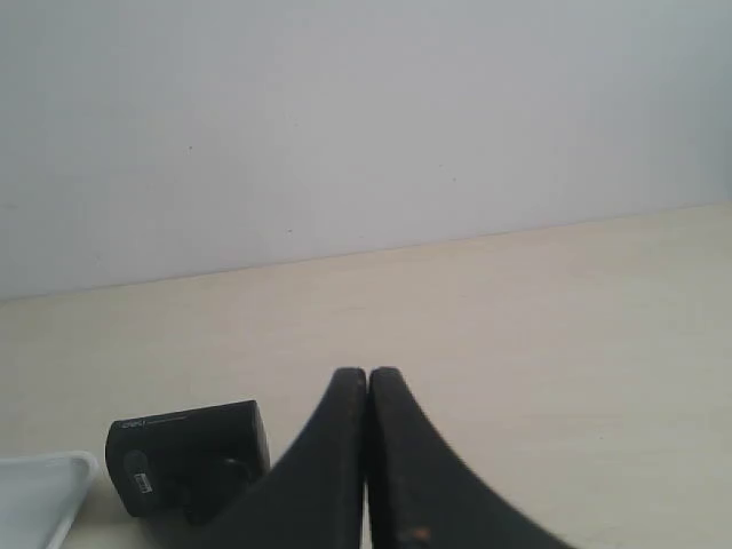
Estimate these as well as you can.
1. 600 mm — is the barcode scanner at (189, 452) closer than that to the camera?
Yes
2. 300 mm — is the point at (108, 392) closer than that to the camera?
No
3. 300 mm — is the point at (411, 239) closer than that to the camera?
No
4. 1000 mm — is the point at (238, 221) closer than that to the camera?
Yes
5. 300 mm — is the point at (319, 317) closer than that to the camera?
No
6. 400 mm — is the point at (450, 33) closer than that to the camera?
No
